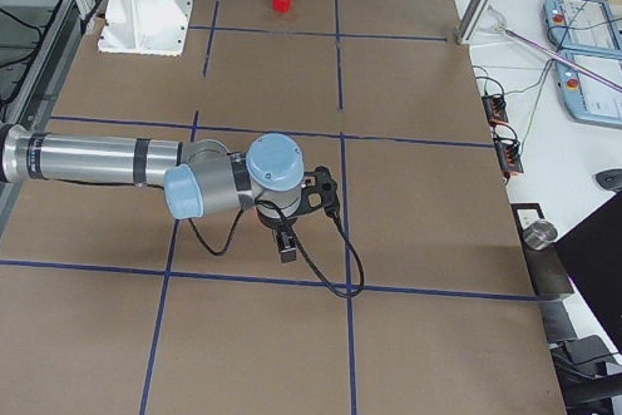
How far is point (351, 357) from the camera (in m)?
0.926
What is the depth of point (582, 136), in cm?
136.6
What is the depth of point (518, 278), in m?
1.018
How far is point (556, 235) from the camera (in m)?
1.075
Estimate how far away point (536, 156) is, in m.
1.329
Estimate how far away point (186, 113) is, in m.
1.286
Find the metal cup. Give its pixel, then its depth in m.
(539, 235), 1.087 m
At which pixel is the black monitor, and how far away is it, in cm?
(611, 257), 85.7 cm
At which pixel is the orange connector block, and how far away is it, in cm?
(494, 103), 138.7 cm
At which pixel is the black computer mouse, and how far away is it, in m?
(615, 179), 1.258 m
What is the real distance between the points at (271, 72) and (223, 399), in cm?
86.4
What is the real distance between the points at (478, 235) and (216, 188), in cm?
74.7
